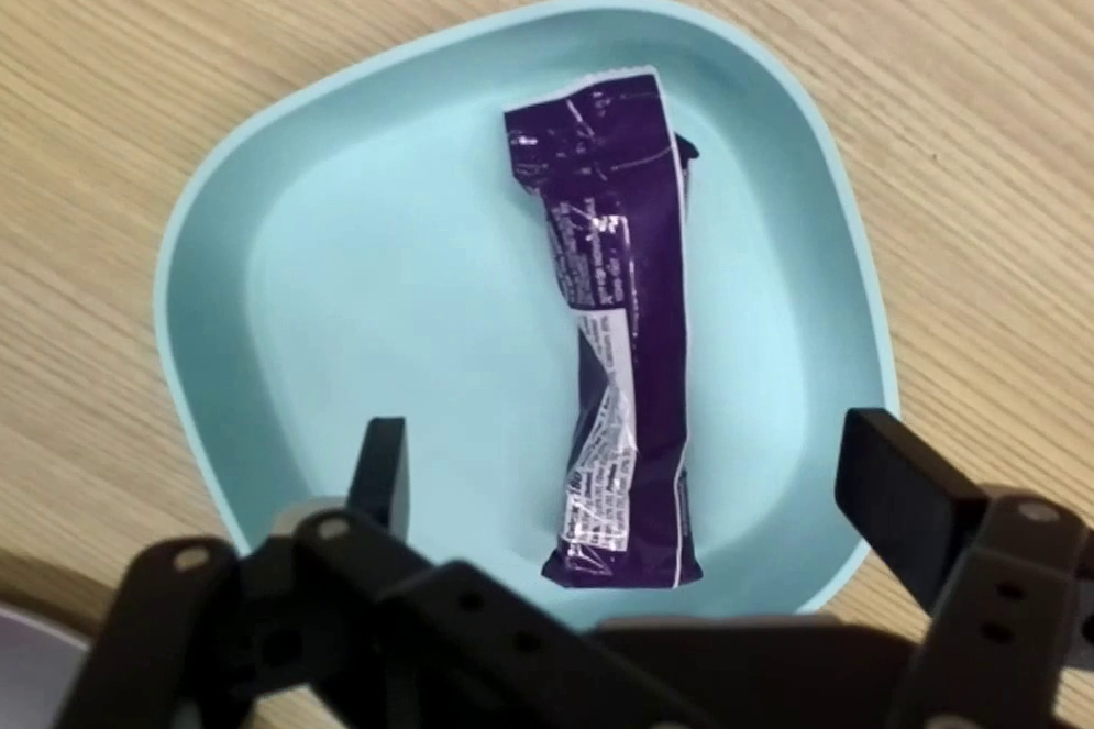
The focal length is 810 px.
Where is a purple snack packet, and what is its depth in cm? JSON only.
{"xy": [600, 157], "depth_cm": 20.1}
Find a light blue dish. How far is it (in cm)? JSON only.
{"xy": [361, 304], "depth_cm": 23.8}
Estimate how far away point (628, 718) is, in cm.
7.4
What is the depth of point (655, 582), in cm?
23.7
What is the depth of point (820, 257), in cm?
22.0
